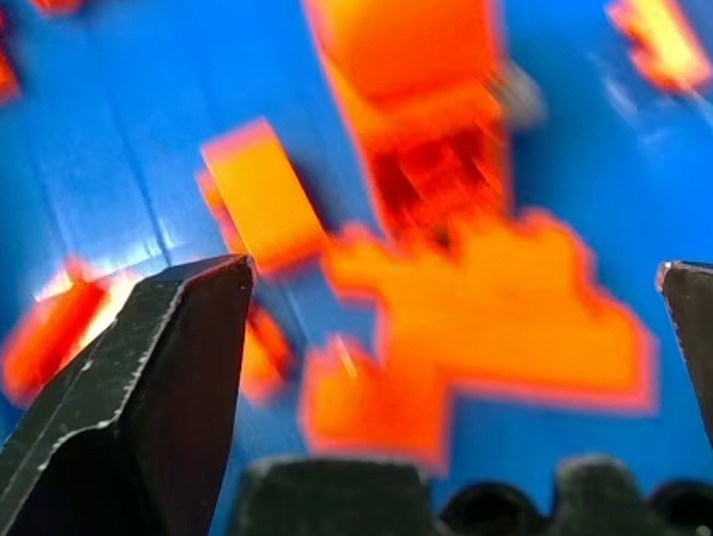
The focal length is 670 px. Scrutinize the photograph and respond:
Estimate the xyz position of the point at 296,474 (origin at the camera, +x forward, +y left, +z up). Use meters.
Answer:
(0.052, 0.005, -0.016)

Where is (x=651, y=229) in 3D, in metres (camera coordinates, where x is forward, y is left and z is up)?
(0.166, -0.076, 0.010)

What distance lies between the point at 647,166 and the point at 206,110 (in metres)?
0.12

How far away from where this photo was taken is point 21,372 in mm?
156

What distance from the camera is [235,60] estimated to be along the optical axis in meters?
0.19

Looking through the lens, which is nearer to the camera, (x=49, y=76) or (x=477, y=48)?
(x=477, y=48)

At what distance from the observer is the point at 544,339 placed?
0.486ft

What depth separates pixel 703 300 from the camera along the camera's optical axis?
0.291ft

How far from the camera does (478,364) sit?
14.7cm

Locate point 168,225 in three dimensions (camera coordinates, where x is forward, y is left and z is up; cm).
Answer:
(17.7, 4.8, 1.1)

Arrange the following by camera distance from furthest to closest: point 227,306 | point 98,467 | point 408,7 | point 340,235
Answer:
point 340,235 → point 408,7 → point 227,306 → point 98,467

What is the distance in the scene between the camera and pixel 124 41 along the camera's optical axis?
0.19m

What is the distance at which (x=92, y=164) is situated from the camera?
0.18 metres

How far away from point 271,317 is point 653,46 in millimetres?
123

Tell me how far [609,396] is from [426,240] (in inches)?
2.22

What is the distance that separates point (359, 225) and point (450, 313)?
36 mm

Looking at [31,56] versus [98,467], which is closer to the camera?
[98,467]

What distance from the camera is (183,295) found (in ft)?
0.25

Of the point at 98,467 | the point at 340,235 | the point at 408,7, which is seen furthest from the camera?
the point at 340,235

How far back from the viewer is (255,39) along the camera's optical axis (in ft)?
0.63

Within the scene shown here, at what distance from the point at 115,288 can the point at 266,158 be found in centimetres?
5.0

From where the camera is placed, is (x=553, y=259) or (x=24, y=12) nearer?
(x=553, y=259)
